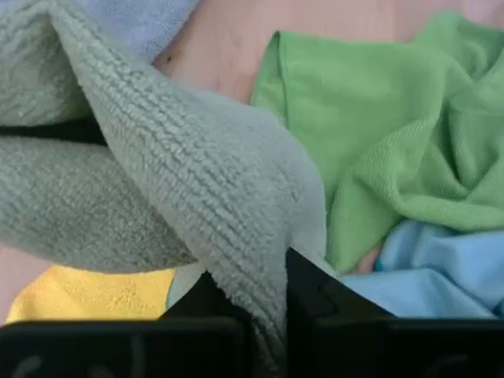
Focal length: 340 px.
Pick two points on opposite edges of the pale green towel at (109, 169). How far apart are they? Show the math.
Real size ≈ 5.1 cm
Endpoints: (67, 264), (154, 70)
Size in the image = √((154 − 67)² + (264 − 70)²) = 213 px
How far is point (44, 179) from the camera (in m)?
0.076
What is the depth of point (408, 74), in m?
0.257
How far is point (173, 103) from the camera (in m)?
0.072
